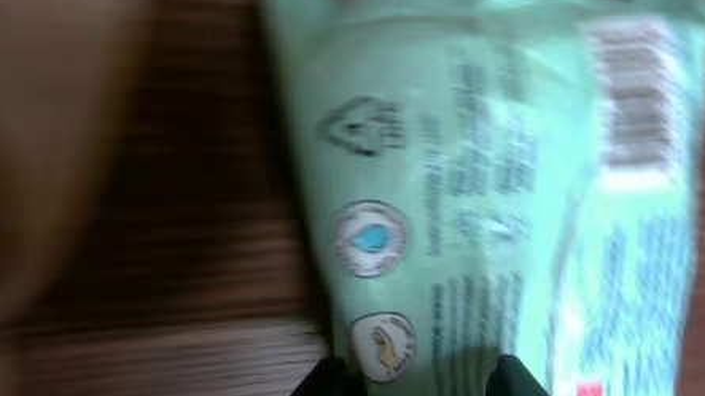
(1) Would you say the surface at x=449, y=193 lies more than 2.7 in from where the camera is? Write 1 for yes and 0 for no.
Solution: 1
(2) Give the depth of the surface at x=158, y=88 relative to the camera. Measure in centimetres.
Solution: That's 9.4 cm.
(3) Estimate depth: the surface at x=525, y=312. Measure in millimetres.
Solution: Around 100 mm.
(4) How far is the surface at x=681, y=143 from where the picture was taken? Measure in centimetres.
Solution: That's 10.7 cm.
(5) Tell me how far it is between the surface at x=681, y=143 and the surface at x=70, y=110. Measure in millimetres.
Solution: About 121 mm, straight-line.
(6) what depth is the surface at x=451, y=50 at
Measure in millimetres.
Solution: About 88 mm from the camera.
